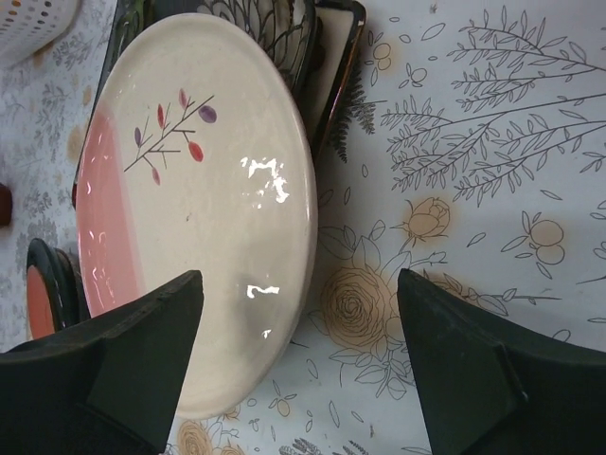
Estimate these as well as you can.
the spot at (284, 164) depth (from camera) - 5.9 in
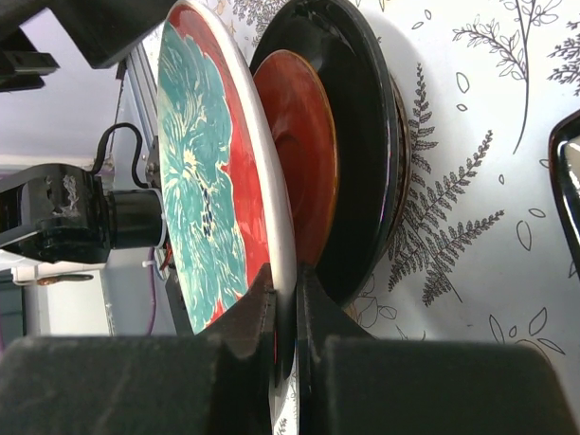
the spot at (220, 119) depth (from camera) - 7.3 in
